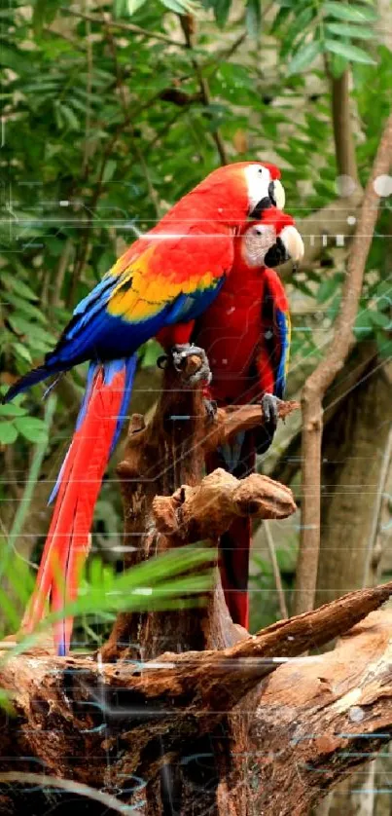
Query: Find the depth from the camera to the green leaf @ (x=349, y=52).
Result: About 266.5 centimeters.
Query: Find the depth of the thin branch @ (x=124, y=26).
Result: About 275.1 centimeters.
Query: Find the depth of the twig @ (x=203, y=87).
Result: About 273.1 centimeters.
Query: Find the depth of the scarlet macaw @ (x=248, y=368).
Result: About 259.4 centimeters.
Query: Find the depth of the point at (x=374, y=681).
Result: About 246.1 centimeters.
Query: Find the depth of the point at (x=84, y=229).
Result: About 265.2 centimeters.
